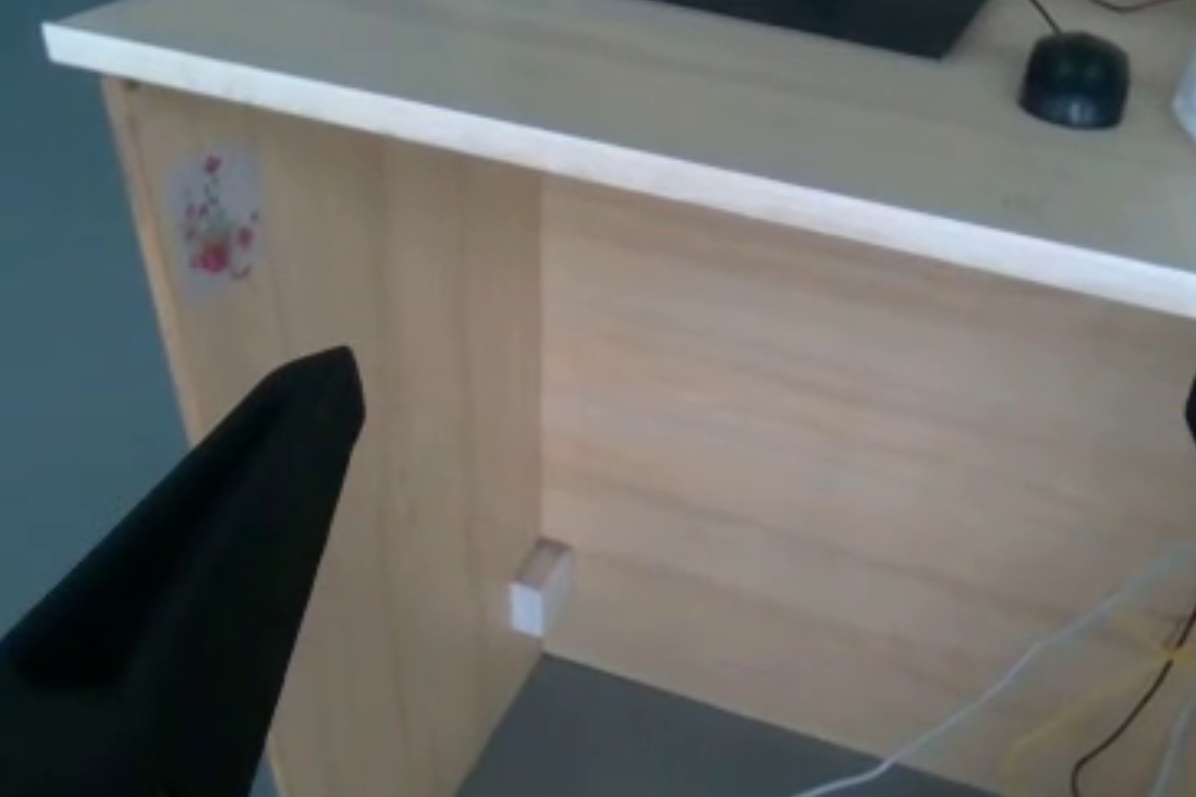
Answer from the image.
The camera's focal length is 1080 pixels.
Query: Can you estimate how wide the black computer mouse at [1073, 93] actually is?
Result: 49 mm.
